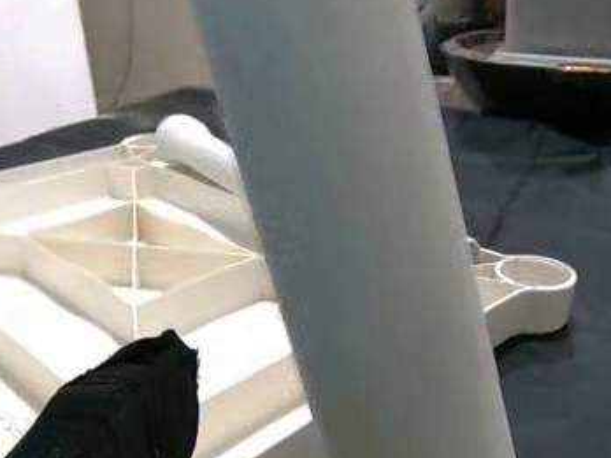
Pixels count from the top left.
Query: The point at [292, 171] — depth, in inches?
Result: About 4.2 inches
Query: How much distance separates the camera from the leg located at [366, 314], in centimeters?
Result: About 10.9 centimeters
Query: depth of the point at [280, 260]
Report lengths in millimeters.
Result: About 113 millimeters
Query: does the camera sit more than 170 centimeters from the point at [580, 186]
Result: No
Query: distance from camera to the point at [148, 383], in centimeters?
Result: About 8.8 centimeters
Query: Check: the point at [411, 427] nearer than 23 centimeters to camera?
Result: Yes
